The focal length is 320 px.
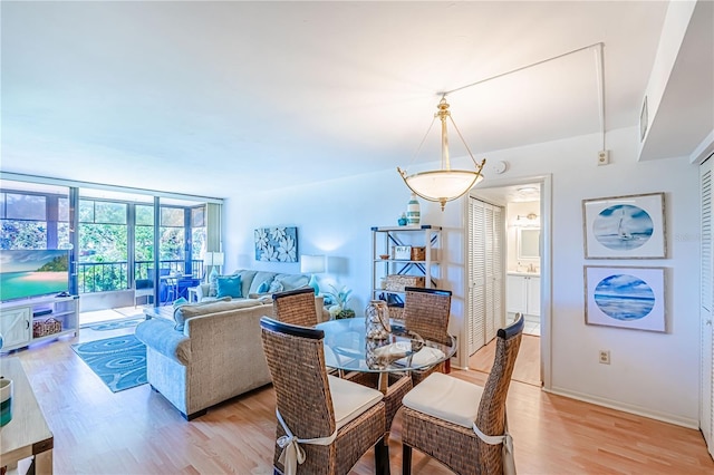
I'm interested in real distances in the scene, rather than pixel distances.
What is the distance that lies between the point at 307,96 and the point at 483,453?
2301mm

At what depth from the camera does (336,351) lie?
84.5 inches

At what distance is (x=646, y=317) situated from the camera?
8.54ft

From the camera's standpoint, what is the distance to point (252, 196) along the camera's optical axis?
6219mm

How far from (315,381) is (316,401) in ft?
0.37

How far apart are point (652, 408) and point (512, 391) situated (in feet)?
3.34

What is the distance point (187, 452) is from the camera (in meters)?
2.12

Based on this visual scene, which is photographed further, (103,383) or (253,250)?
(253,250)

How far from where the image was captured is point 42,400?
2760mm

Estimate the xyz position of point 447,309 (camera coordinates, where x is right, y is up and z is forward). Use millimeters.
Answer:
(746, -591, 2617)

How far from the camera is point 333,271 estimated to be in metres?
4.73

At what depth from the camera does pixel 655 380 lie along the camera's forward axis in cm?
257

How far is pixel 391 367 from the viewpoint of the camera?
1848 millimetres

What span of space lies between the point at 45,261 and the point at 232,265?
287cm

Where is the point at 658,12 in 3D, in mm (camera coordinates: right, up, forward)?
(1290, 961, 1362)

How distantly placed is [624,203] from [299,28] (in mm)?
2882

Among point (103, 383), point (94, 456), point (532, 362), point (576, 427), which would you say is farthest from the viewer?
point (532, 362)

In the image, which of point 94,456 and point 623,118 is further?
point 623,118

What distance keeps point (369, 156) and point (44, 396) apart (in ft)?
12.6

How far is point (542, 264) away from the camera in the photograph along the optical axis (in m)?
3.11

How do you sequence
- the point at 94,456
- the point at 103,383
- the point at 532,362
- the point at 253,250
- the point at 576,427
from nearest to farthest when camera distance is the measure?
the point at 94,456 → the point at 576,427 → the point at 103,383 → the point at 532,362 → the point at 253,250

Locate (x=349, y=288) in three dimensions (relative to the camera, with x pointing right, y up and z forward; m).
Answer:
(-0.10, -0.72, 4.54)
